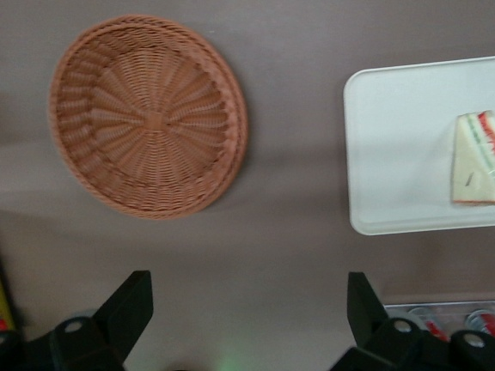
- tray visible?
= Yes.
